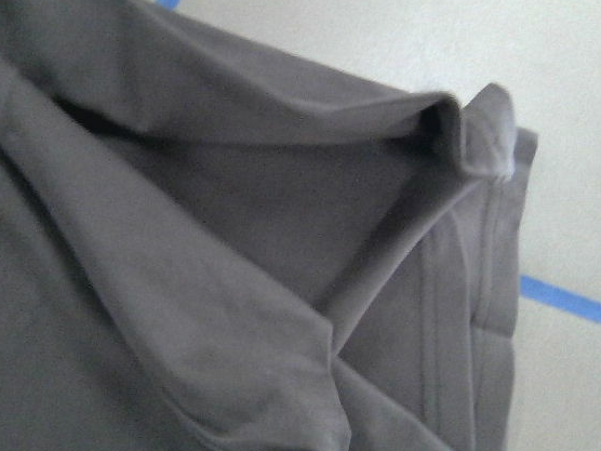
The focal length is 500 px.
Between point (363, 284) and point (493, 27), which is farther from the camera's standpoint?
point (493, 27)

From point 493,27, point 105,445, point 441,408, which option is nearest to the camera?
point 105,445

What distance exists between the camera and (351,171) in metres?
0.225

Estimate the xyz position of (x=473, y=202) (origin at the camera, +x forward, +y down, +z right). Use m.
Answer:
(0.233, -0.010, 0.080)

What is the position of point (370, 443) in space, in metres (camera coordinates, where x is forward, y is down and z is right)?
(0.180, 0.079, 0.025)

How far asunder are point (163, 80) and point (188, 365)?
0.115 m

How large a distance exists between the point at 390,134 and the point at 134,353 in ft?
0.464

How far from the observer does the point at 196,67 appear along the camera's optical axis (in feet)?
0.675

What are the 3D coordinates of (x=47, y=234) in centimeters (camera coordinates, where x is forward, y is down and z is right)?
(18.8, 0.3, -9.7)

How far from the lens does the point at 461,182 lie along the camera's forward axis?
8.95 inches

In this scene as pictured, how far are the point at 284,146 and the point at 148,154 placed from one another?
5.8 cm

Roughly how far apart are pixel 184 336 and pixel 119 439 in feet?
0.143

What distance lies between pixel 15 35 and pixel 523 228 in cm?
24.1

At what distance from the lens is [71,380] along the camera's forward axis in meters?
0.177

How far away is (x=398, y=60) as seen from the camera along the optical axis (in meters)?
0.254

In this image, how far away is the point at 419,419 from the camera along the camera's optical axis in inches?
7.76

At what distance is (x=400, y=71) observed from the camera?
0.826ft

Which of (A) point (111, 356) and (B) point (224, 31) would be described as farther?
(B) point (224, 31)

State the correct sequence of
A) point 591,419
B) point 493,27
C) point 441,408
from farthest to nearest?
point 493,27 > point 591,419 > point 441,408

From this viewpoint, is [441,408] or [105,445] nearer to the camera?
[105,445]

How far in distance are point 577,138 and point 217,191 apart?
192 millimetres

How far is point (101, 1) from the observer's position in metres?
0.205

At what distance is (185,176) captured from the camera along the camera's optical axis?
8.17 inches
